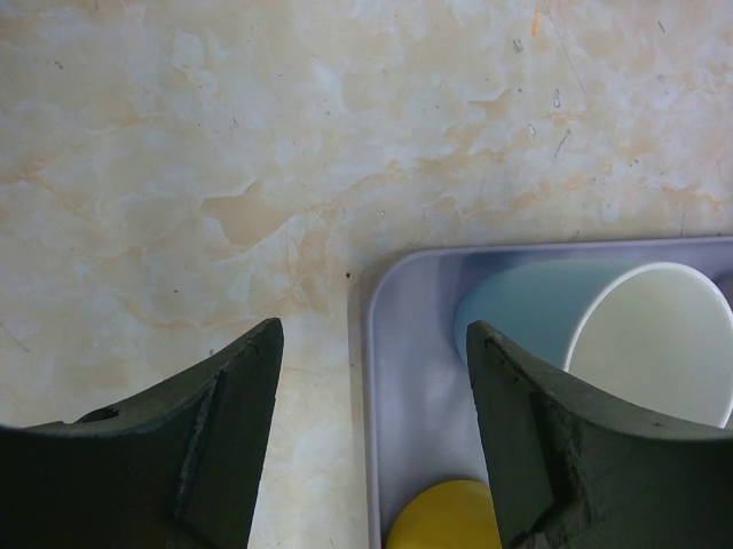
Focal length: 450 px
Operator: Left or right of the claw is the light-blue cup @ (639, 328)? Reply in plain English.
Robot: My answer: right.
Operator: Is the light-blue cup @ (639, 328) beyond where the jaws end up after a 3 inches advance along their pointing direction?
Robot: No
